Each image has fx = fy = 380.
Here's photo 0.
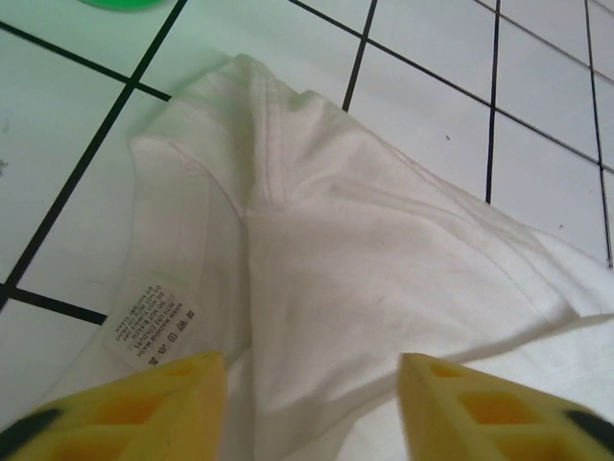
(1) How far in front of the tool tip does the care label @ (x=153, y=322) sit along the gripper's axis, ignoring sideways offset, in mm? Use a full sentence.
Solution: To be level with the care label @ (x=153, y=322), the gripper must still advance 43 mm.
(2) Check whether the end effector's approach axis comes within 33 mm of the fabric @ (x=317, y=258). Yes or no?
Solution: Yes.
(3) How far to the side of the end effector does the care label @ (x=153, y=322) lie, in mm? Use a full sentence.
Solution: I need to move sideways to line up with the care label @ (x=153, y=322), and the move is 58 mm left.
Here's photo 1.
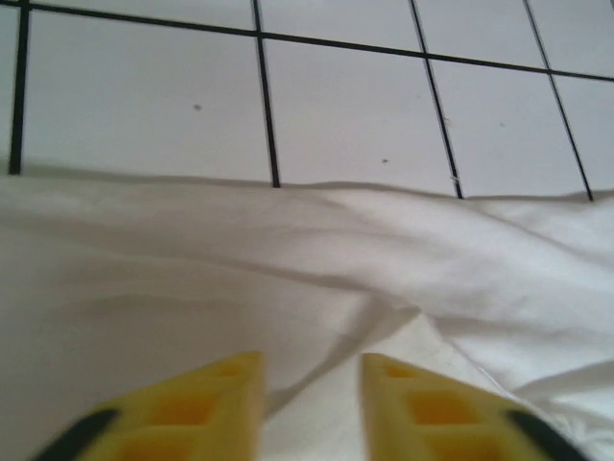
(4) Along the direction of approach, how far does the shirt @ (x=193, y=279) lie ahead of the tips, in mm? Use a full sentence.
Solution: The shirt @ (x=193, y=279) lies ahead of the gripper tips, along the gripper axis, by 55 mm.
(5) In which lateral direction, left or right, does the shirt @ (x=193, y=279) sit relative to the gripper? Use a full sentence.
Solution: For alignment with the shirt @ (x=193, y=279), the direction of travel is left.
